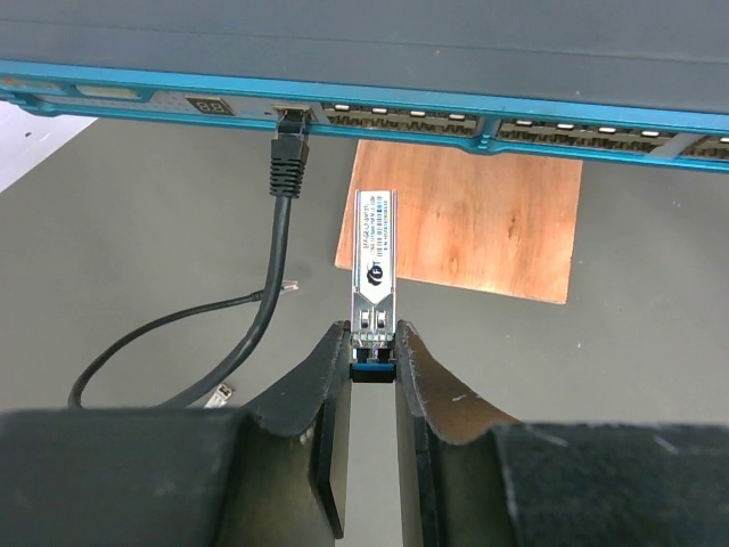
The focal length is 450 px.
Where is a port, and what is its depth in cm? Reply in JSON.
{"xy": [411, 120], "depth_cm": 16.8}
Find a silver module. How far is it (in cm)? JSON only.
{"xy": [376, 207], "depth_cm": 13.9}
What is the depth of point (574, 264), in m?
0.430
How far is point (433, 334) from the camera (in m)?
0.431
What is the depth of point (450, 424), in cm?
7.0
